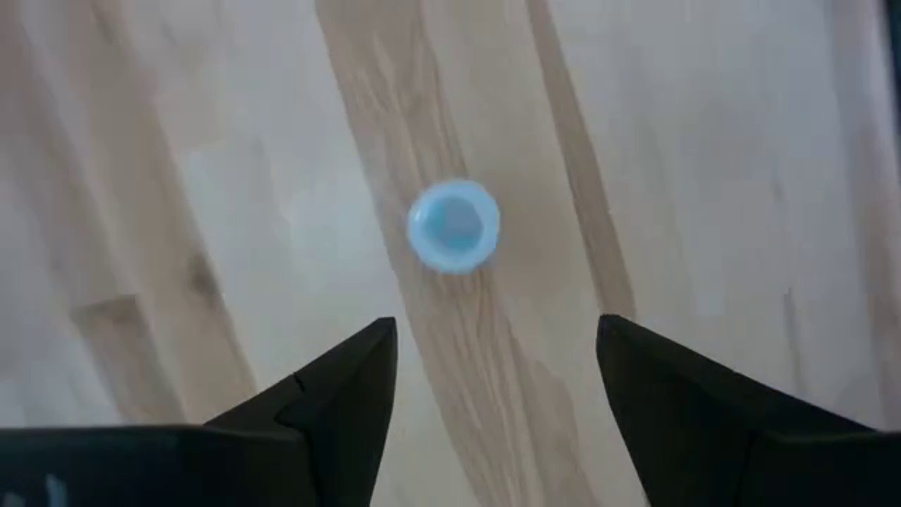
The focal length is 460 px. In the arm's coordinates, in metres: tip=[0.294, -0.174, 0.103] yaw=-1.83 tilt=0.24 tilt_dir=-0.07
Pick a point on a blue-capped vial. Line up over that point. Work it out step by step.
Blue-capped vial: at (454, 223)
Spot straight below the gripper: (487, 271)
Error right in the image ≈ -0.013 m
Error up in the image ≈ 0.026 m
Image right, in the arm's axes = (cos(yaw), sin(yaw)) = (cos(-1.83), sin(-1.83)) = (-0.256, -0.967)
Image up, in the arm's axes = (-sin(yaw), cos(yaw)) = (0.967, -0.256)
Move = error right × image right + error up × image up = -0.013 × (-0.256, -0.967) + 0.026 × (0.967, -0.256) = (0.028, 0.006) m
New position = tip + move = (0.294, -0.174) + (0.028, 0.006) = (0.322, -0.168) m
Length of the move = √(0.028² + 0.006²) = 0.029 m
Lined up to begin with (within 0.02 m)? 0.029 ≥ 0.02, so no
